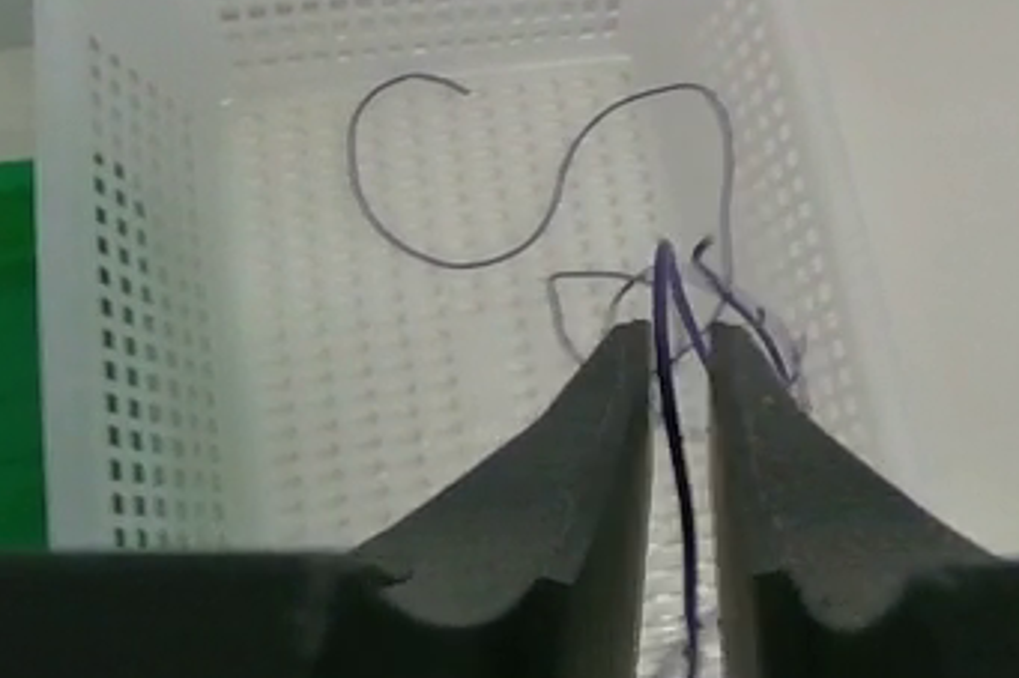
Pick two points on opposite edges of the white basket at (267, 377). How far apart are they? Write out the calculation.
Physical span: about 26.8 cm
Edge pixels: (39, 221), (845, 175)
Apparent span = sqrt((845 - 39)^2 + (221 - 175)^2) = 807 px
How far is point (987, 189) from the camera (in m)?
0.554
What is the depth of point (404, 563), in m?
0.077
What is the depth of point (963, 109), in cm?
56.7
